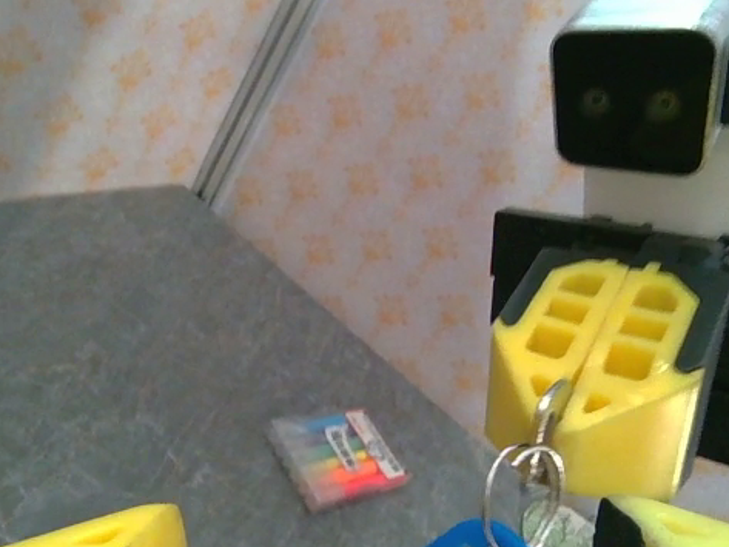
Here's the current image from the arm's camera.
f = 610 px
### Give the depth of the surface at <376, 432> relative to the camera. I need it in inches. Format: JSON
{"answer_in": 25.5}

### Which is nearer to the camera, would you say: the surface at <302, 402> or the surface at <70, 510>? Format: JSON
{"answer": "surface at <70, 510>"}

### Less than 10 inches from the camera: is that where the surface at <120, 444> is? Format: JSON
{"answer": false}

### How far away does the surface at <108, 325> sit from the point where this was shot? I need it in inches. Format: JSON
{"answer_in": 23.2}

